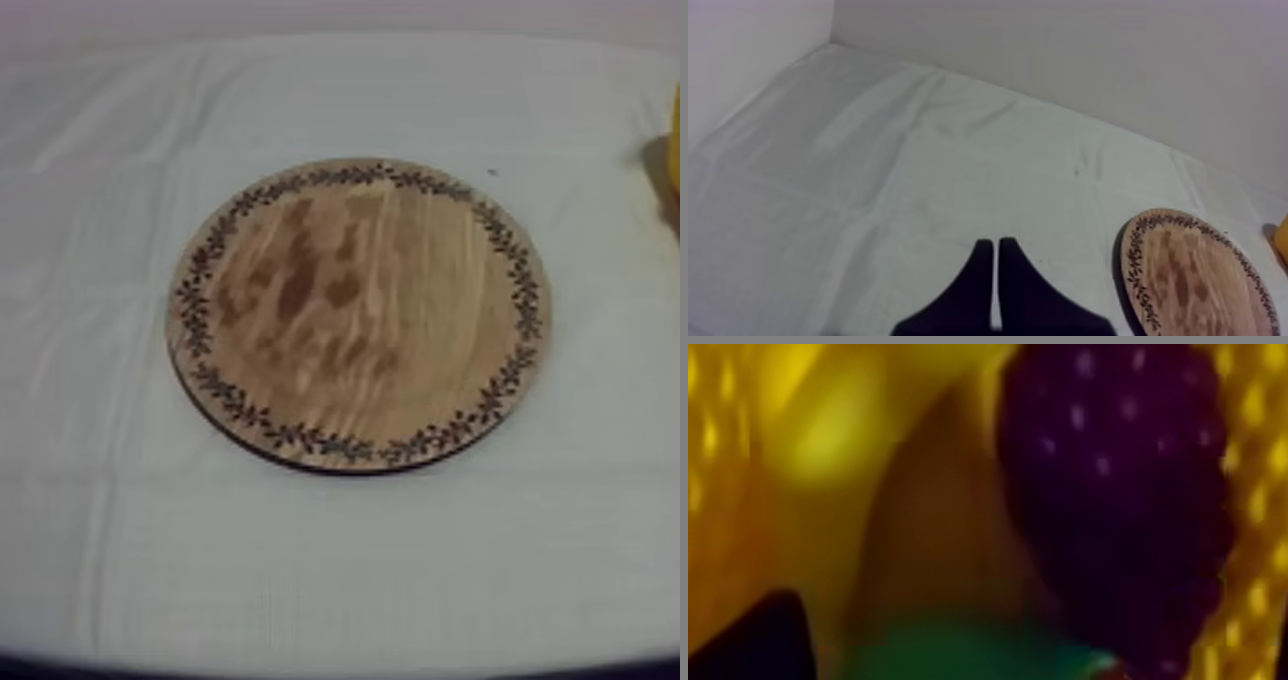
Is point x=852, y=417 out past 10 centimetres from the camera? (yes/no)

Yes.

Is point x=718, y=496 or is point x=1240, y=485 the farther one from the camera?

point x=1240, y=485

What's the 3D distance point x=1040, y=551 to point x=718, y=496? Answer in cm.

8.7

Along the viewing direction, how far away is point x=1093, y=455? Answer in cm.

20.8

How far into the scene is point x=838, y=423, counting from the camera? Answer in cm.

21.5

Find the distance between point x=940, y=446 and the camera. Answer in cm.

23.4

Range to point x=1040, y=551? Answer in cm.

22.4

